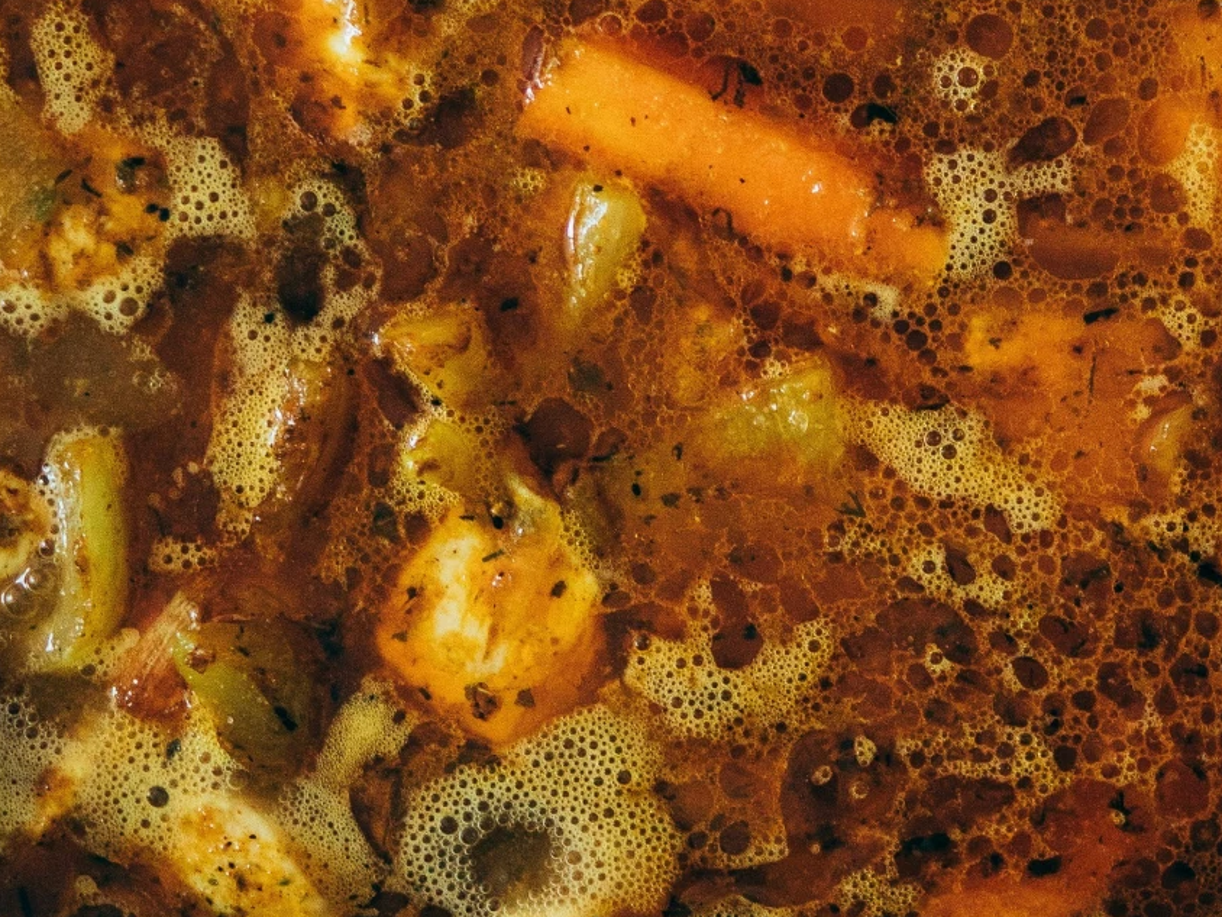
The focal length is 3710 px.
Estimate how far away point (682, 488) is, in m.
0.445
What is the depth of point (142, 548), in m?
0.448
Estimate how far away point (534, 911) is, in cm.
44.8
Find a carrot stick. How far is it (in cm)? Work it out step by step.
Position in the image: (723, 161)
Edge pixels: (539, 71), (941, 262)
Size in the image = sqrt((941 - 539)^2 + (262 - 71)^2) = 445 px
Real size ≈ 5.3 cm
Depth = focal length * real size / size in the image = 3710 * 5.3 / 445 = 44.2 cm
